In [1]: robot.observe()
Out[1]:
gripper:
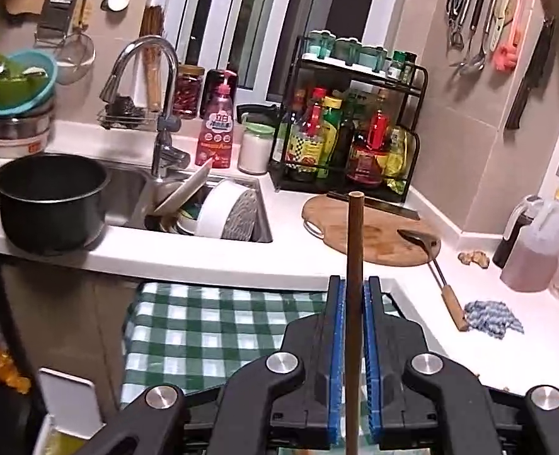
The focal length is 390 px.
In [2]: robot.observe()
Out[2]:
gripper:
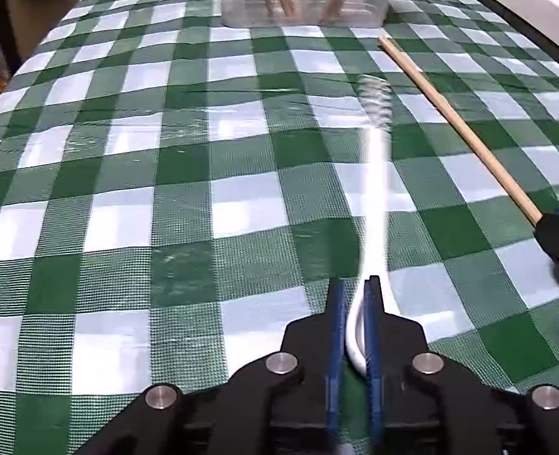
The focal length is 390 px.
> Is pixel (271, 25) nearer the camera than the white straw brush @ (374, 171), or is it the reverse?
white straw brush @ (374, 171)
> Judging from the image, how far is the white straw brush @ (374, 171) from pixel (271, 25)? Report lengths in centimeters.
18.1
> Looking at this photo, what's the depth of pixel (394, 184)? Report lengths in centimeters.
17.3
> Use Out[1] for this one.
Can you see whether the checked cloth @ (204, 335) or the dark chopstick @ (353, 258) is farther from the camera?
checked cloth
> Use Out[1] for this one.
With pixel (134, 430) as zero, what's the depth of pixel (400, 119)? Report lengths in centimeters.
110.7
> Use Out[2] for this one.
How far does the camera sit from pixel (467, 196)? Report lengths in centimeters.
16.9
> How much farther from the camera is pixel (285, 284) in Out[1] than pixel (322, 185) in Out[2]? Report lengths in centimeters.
55.5
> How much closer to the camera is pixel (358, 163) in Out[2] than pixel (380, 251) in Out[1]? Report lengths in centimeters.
62.4
